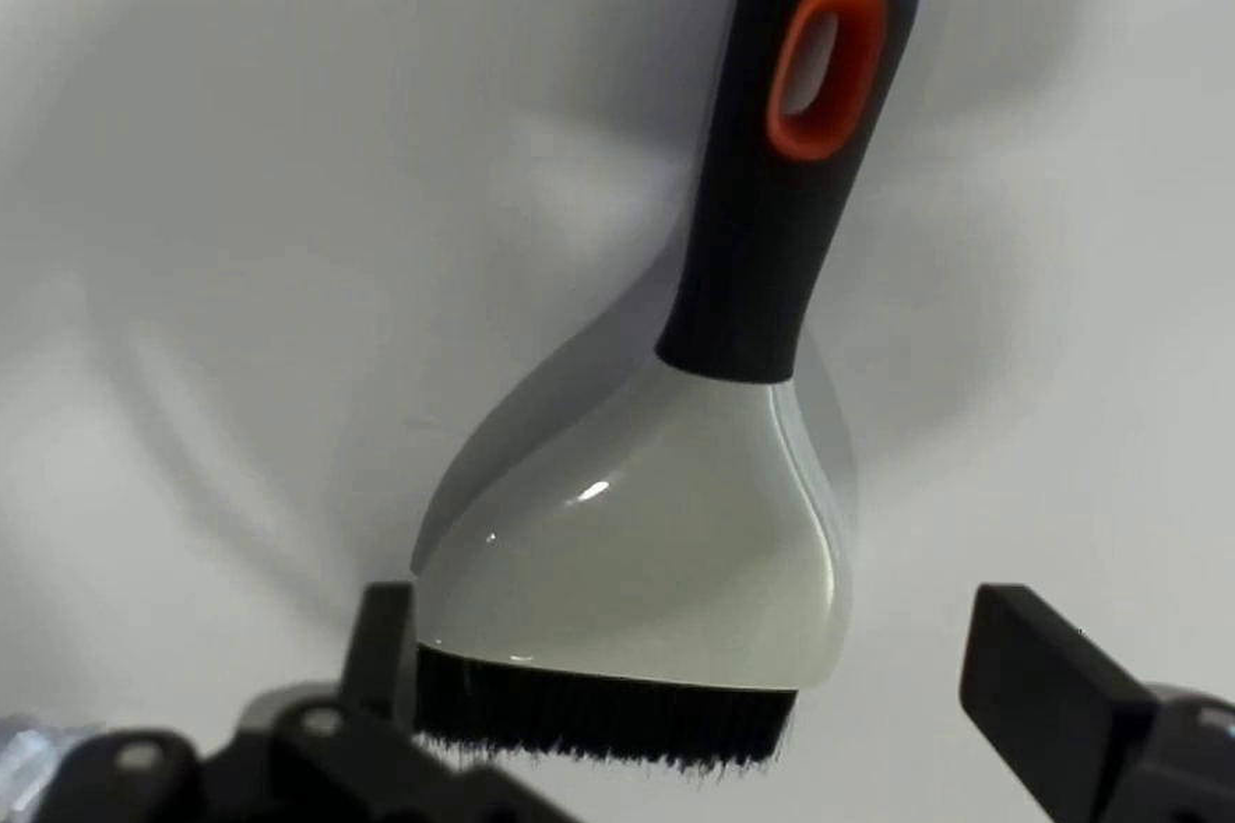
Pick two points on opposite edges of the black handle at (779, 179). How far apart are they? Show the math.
Real size ~ 3.3 cm
Edges: (703, 158), (845, 198)
Size in the image = sqrt((845 - 703)**2 + (198 - 158)**2) = 148 px
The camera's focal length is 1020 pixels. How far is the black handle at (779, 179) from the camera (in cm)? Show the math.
Depth = focal length * real size / size in the image = 1020 * 3.3 / 148 = 22.7 cm
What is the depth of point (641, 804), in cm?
43.8
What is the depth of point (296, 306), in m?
0.281
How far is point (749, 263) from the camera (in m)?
0.235
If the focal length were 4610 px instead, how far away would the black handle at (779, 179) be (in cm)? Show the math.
Depth = focal length * real size / size in the image = 4610 * 3.3 / 148 = 102.8 cm
